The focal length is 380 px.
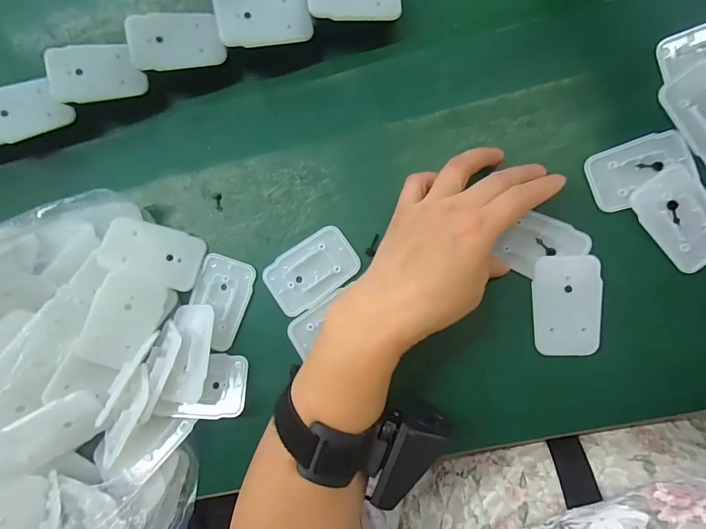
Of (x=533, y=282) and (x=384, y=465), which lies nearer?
(x=384, y=465)

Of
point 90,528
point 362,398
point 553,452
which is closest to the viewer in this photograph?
point 362,398

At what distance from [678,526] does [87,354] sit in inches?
14.23

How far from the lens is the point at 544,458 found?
11.63 inches

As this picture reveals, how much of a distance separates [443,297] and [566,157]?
16.0 centimetres

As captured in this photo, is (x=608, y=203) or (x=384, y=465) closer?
(x=384, y=465)

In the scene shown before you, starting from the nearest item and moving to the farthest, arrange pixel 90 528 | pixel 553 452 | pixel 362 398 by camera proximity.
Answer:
pixel 362 398, pixel 90 528, pixel 553 452

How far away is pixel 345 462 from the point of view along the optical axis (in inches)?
8.53

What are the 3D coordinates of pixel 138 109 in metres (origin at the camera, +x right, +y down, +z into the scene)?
(-0.178, -0.129, 0.320)

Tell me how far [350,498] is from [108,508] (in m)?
0.165

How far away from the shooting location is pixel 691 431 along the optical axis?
12.35 inches

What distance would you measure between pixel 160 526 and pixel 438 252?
0.281m

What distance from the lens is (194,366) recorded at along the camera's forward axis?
27.4cm

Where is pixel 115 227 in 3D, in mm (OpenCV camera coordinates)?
(-174, -27, 282)

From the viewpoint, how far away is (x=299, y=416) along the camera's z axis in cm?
22.0

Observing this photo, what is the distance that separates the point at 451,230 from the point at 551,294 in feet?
0.343

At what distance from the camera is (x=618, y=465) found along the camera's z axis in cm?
27.6

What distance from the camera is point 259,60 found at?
12.29 inches

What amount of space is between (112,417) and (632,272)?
0.385m

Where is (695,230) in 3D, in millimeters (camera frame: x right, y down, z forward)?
(232, -23, 261)

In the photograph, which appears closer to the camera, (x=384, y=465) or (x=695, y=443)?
(x=384, y=465)

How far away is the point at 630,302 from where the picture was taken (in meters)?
0.277

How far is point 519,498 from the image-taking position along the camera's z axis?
0.286 meters
